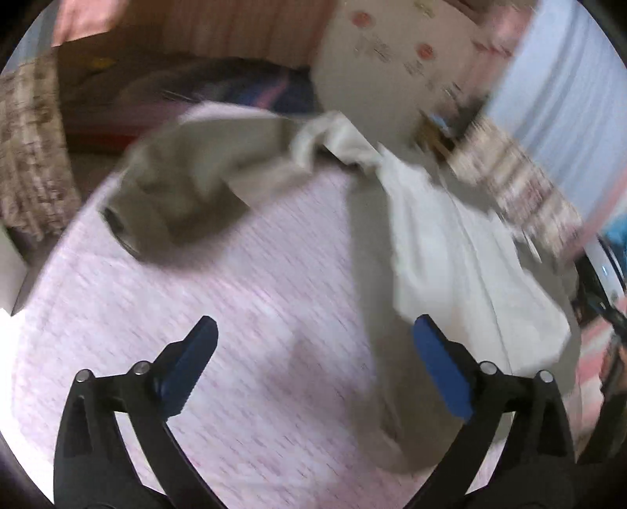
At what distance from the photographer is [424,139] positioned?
179.3 centimetres

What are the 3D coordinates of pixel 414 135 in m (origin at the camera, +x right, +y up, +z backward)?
(0.952, 1.093, -1.962)

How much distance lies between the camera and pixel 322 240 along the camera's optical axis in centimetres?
27.2

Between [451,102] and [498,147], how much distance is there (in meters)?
2.34

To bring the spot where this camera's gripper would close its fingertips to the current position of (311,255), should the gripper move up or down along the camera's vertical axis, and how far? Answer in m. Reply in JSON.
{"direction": "up", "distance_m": 0.030}

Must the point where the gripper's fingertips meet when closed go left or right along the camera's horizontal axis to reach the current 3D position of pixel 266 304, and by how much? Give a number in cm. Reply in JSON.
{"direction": "left", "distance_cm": 4.0}

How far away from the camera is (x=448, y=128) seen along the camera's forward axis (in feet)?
4.89

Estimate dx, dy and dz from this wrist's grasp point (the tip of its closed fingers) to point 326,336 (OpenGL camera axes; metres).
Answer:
(0.011, -0.038, -0.066)

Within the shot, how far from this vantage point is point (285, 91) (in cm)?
135.6

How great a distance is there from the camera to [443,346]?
7.8cm

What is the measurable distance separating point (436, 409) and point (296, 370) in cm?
14.1

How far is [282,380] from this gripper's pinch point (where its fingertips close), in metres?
0.07

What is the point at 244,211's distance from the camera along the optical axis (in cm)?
26.2

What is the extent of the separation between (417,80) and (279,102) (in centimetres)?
185.1

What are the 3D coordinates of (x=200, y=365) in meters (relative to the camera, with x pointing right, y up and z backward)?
(-0.046, -0.047, -0.084)

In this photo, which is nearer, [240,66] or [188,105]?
[188,105]

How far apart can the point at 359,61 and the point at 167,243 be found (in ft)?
8.59

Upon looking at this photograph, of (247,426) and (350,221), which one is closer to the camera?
(247,426)

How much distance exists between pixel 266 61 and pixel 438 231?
305.0cm

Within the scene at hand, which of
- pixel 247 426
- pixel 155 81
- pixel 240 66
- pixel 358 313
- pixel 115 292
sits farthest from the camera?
pixel 240 66

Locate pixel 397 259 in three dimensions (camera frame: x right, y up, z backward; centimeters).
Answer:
(10.4, -1.0, -28.8)

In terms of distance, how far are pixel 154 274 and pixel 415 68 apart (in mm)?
2875

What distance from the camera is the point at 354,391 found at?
0.17 meters

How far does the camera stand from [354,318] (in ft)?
0.71

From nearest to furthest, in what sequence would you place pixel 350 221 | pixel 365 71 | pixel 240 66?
pixel 350 221, pixel 240 66, pixel 365 71

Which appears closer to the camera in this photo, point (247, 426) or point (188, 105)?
point (247, 426)

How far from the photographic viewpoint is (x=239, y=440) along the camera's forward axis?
12.1cm
